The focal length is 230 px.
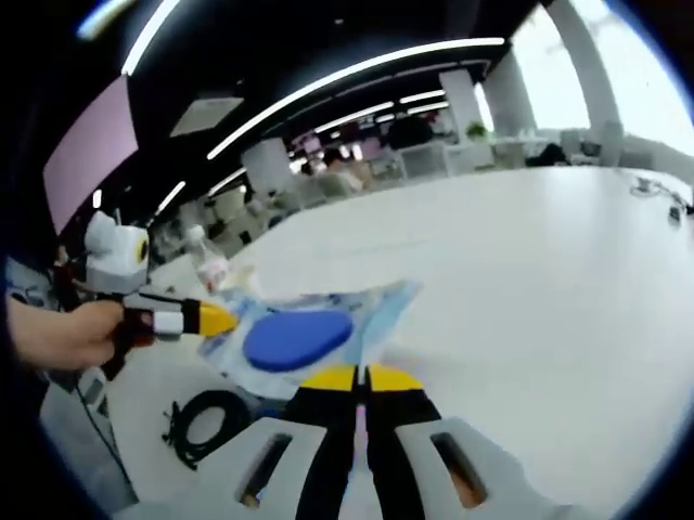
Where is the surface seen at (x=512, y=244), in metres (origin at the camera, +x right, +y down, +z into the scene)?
(0.237, -0.031, 0.296)

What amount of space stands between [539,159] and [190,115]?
13.605 feet

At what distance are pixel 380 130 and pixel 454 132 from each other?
261.4cm

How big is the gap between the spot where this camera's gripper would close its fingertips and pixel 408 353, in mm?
88

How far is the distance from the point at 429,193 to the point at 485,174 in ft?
0.913

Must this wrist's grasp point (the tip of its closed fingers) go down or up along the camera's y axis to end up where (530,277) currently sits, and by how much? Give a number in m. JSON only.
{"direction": "up", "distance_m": 0.039}

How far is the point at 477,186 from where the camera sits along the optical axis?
2.055 ft

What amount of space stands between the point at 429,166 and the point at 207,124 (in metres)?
3.318

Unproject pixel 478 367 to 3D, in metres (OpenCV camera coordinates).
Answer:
(0.101, 0.086, 0.159)

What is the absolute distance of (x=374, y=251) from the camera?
1.422 feet

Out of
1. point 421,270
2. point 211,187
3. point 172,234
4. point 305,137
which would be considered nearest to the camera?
point 421,270

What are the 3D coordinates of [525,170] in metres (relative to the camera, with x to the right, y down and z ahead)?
(0.656, -0.369, 0.670)

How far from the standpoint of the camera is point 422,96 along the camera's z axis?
160.57 inches

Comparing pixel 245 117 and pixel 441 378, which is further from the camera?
pixel 245 117

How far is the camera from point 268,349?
0.521 ft

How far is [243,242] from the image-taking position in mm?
4532

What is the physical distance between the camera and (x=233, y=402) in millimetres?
185

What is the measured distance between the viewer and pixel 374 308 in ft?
0.536

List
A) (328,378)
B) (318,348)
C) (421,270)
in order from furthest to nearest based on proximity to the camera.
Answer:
(421,270), (318,348), (328,378)

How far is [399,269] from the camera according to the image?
0.347 m

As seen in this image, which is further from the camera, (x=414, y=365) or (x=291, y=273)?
(x=291, y=273)

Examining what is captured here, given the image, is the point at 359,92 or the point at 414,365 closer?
the point at 414,365

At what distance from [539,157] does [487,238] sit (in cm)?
220.8

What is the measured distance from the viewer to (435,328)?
0.714 ft

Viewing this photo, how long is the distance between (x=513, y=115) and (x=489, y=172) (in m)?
4.349

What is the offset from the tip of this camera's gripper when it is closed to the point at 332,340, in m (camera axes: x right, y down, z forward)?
(-0.029, -0.003, 0.024)

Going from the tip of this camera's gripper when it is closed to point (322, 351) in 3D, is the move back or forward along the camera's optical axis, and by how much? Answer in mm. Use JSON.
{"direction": "forward", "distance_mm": 19}
